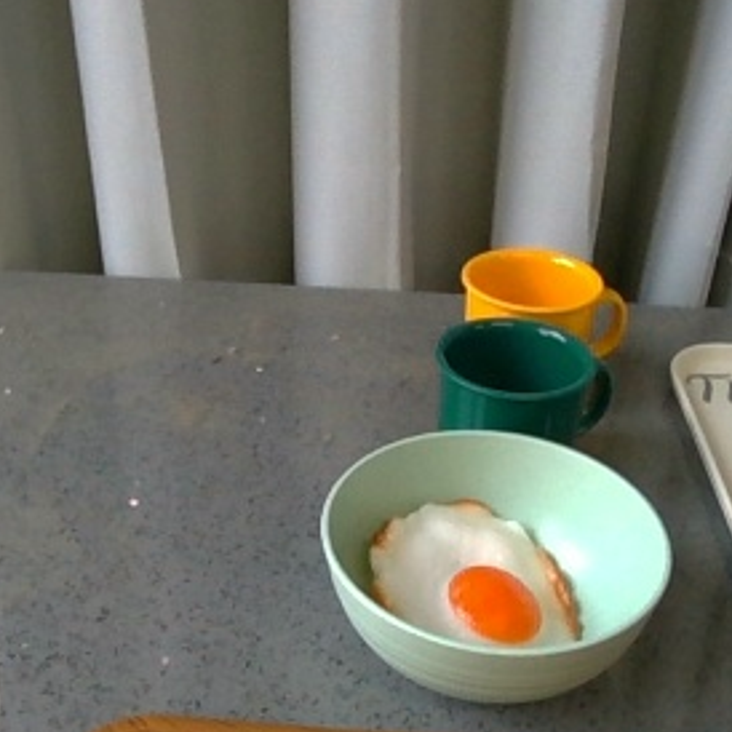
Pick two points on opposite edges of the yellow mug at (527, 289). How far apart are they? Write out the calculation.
Real size ≈ 9.9 cm
Endpoints: (462, 272), (627, 317)
Size in the image = √((627 − 462)² + (317 − 272)²) = 171 px
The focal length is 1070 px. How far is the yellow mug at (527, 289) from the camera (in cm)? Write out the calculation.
Depth = focal length × real size ÷ size in the image = 1070 × 9.9 ÷ 171 = 61.9 cm
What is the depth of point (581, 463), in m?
0.447
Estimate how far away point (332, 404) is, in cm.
59.0
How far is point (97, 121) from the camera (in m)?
0.659
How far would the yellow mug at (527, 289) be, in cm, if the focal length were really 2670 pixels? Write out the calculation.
Depth = focal length × real size ÷ size in the image = 2670 × 9.9 ÷ 171 = 154.6 cm
